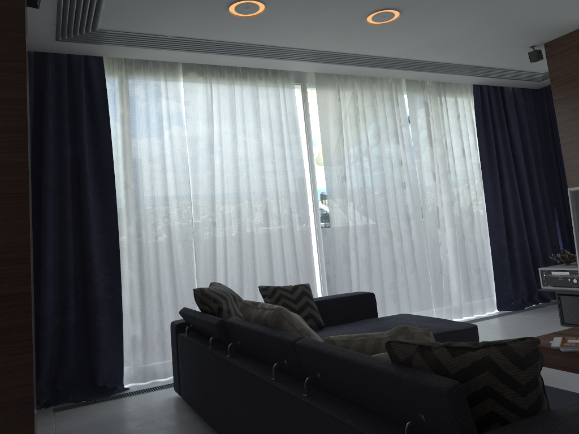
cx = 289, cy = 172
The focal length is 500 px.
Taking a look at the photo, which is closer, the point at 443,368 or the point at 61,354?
the point at 443,368

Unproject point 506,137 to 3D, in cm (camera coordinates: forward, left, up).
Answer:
(584, -253, 41)

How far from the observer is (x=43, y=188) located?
3.62 metres

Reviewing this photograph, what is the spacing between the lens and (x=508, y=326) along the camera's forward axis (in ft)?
15.3

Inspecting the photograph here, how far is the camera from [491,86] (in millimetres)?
5914

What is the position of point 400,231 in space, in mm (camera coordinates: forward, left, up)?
(4999, -1112, -596)

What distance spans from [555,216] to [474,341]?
342cm

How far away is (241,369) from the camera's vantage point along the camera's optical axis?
223cm

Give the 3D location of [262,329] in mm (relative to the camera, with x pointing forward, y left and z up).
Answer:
(2218, 122, -696)

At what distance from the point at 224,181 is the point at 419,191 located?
2107mm

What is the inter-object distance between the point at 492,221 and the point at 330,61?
266 cm

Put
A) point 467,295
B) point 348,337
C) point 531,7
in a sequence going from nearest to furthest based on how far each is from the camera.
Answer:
point 348,337 → point 531,7 → point 467,295

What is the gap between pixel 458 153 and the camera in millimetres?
5540

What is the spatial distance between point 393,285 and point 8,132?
3.73 m

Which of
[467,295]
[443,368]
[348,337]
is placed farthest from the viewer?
[467,295]

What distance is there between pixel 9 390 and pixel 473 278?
4582mm

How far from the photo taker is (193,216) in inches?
164

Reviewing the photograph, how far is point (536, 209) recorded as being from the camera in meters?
5.92

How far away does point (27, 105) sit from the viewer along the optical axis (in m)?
2.21

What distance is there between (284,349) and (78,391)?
2.33 meters

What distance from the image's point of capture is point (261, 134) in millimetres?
4531

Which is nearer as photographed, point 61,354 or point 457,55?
point 61,354

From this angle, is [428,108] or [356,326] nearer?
[356,326]
